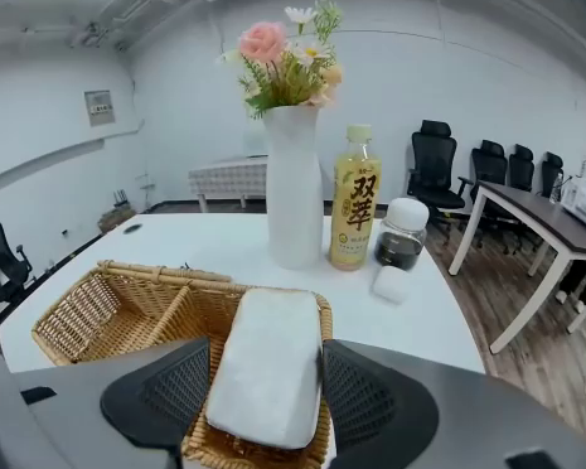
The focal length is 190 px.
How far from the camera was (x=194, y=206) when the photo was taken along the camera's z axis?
281.4 centimetres

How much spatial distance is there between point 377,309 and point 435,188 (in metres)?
2.24

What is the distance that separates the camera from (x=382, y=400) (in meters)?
0.06

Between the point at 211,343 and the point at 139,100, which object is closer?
the point at 211,343

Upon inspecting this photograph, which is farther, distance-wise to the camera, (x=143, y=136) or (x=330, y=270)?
(x=143, y=136)

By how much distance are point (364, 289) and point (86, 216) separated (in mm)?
3277

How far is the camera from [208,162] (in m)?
2.50

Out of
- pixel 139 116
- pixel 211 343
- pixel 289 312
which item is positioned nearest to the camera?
pixel 289 312

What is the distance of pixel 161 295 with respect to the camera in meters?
0.18

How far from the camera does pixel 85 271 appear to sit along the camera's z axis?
29.2cm

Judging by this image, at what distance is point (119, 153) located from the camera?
6.851 feet

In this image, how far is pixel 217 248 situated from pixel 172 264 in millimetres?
98

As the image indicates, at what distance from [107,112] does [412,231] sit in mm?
3648

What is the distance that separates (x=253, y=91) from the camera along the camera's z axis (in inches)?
7.75

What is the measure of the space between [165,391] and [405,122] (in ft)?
8.60

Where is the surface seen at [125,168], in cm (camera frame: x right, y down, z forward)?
(-259.3, -111.4, 224.2)

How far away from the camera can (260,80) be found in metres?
0.18

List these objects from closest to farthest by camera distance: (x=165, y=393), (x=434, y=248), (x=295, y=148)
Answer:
(x=165, y=393), (x=295, y=148), (x=434, y=248)

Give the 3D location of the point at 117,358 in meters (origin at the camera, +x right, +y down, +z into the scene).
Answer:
(-0.076, 0.055, 0.052)

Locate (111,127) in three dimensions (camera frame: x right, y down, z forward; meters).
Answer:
(-2.588, -1.663, 1.856)

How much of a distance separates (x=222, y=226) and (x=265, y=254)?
173 mm

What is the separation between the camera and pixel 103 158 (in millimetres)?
1863
